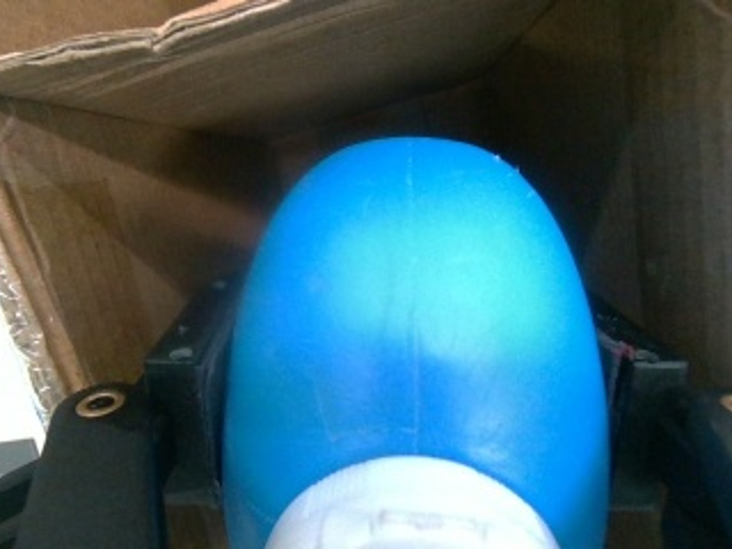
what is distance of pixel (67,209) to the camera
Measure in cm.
7.8cm
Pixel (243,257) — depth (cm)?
15.6cm
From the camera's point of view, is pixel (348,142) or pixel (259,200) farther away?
Pixel (348,142)
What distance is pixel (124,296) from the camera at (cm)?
8.9cm
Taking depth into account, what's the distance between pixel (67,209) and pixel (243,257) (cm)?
7.8cm
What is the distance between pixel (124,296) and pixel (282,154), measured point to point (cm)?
13.1cm
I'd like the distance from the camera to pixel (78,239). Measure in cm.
8.0cm
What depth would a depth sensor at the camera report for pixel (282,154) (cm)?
20.8cm
